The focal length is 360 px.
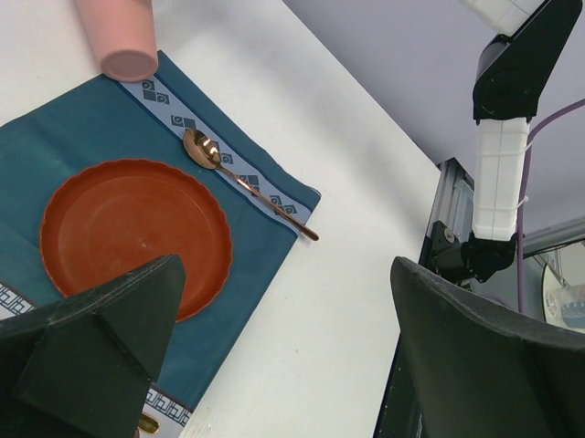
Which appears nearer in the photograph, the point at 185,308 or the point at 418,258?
the point at 185,308

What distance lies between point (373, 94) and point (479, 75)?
0.415 meters

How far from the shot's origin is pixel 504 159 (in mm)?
433

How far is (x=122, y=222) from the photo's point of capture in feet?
1.167

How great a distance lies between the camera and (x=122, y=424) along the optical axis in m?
0.101

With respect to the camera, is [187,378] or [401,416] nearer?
[187,378]

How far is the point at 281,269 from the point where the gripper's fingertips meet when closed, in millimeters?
301

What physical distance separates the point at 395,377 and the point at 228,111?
433mm

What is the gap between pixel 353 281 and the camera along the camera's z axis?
1.672 ft

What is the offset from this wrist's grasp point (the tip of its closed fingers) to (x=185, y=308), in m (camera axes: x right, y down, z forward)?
(-0.106, 0.070, 0.205)

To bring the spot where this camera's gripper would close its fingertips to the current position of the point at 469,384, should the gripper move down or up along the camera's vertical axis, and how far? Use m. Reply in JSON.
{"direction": "down", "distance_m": 0.021}

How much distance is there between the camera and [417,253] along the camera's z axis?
2.047ft

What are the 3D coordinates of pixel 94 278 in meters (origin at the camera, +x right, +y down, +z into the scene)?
(-0.183, 0.051, 0.322)

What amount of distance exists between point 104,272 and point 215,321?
0.380ft

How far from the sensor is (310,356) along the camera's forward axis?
42.6 centimetres

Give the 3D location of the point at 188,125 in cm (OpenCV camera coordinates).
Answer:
(-13.5, -12.2, 44.7)

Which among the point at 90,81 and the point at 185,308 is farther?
the point at 90,81

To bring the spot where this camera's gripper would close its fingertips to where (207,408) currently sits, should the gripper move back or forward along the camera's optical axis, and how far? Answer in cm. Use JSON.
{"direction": "forward", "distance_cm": 19.1}

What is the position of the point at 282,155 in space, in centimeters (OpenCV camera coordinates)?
(-2.0, -9.8, 52.2)

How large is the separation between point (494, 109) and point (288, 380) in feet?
1.231

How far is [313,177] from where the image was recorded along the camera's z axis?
21.30 inches

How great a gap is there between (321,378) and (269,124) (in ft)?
1.162

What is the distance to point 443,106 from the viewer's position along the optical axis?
0.732 metres

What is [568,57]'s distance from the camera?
1.935 ft

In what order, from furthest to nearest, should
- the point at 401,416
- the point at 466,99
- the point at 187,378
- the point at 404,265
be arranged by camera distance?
the point at 466,99 > the point at 401,416 > the point at 187,378 > the point at 404,265

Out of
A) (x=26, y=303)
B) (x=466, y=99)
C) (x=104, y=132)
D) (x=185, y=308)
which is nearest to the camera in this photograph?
(x=26, y=303)

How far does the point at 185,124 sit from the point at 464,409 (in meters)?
0.435
